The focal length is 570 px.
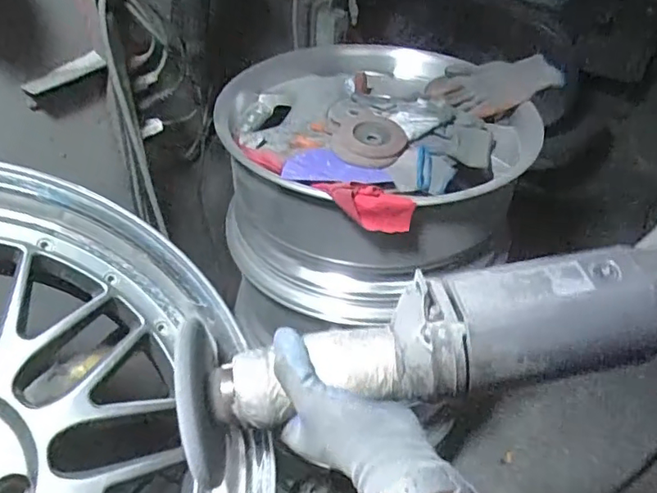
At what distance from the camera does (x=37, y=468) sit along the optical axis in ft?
1.467

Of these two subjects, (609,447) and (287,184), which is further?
(609,447)

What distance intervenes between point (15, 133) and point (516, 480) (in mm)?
1204

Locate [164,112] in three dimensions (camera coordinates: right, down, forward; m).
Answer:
(-0.284, -0.232, 0.986)

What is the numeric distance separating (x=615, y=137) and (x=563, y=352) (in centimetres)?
157.1

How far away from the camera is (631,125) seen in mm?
1758

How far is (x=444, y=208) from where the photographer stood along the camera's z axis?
29.07 inches

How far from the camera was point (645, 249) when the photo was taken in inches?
18.07

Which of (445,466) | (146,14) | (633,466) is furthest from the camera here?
(633,466)

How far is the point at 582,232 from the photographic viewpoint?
2.026 m

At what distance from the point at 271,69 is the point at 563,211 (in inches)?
51.42

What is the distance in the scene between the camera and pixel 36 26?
2.399 feet

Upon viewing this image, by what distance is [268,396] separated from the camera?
1.467ft

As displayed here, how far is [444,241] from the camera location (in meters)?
0.792

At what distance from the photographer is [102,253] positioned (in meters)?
0.540

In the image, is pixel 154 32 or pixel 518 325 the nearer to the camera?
pixel 518 325

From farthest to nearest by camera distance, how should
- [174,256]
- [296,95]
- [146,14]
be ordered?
[296,95] > [146,14] > [174,256]

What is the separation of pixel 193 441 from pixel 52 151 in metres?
0.561

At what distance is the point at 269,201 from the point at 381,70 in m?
0.385

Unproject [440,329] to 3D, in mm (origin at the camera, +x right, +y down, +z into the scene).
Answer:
(82, 61, 419)

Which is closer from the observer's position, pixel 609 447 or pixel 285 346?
pixel 285 346

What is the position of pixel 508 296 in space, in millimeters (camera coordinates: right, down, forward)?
(137, 38, 434)

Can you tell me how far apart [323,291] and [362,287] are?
2.27 inches
